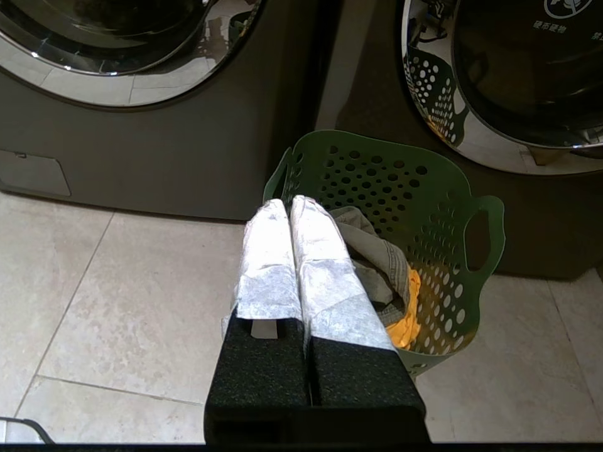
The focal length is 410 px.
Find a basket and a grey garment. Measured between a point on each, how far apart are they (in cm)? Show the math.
Basket: pixel (344, 168), depth ~ 73.5 cm
Grey garment: pixel (377, 256), depth ~ 66.2 cm
Difference in the image plane ~ 15.7 cm
Depth difference = 73.5 - 66.2 = 7.3 cm
Total distance = sqrt(difference in the image plane**2 + depth difference**2) = sqrt(15.7**2 + 7.3**2) = 17.3 cm
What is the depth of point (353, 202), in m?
0.785
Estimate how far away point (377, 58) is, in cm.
58.7
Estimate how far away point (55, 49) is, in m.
0.648
